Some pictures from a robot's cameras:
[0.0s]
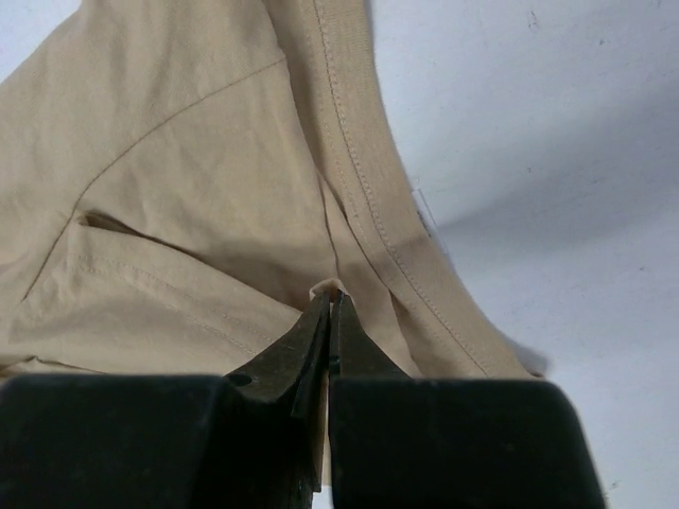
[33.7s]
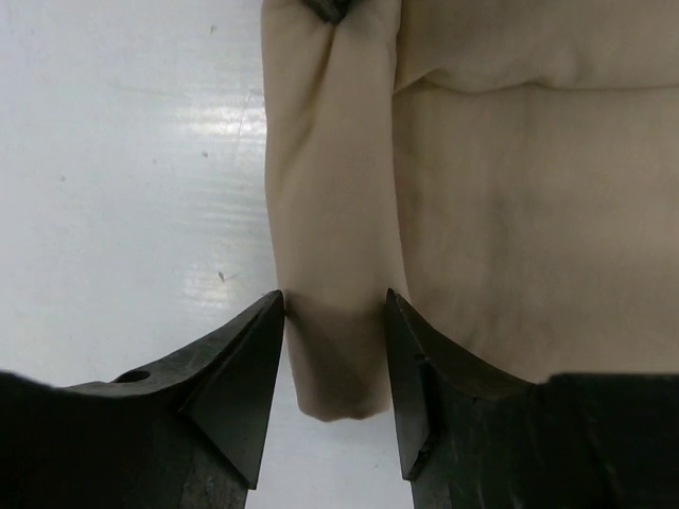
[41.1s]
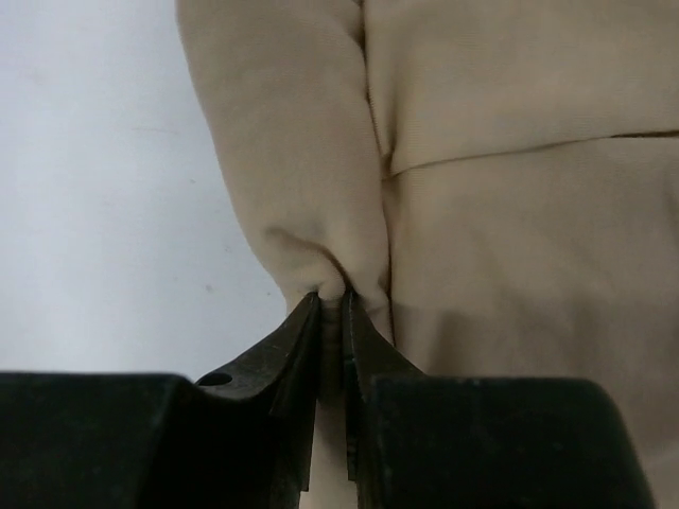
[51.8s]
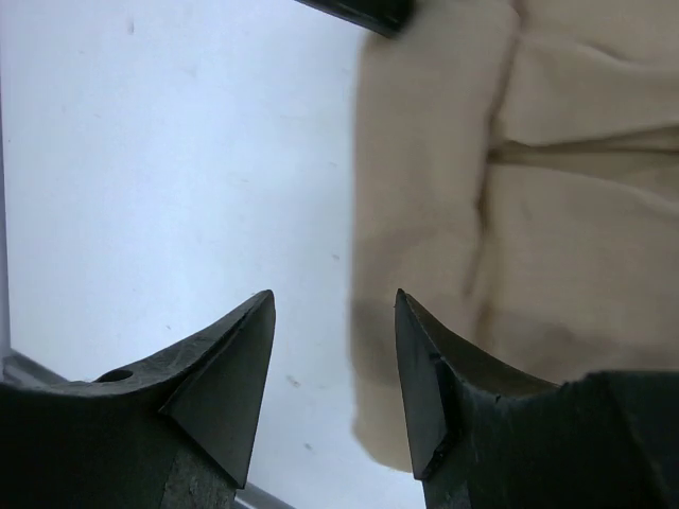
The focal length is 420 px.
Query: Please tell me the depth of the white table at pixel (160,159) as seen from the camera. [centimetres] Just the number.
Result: 30
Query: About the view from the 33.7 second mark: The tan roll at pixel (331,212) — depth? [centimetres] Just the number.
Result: 13
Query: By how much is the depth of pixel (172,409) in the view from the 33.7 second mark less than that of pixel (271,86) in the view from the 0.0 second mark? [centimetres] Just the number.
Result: 10
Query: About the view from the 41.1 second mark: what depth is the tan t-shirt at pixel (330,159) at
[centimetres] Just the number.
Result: 13
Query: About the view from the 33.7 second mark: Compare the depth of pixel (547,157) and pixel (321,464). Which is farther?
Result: pixel (321,464)
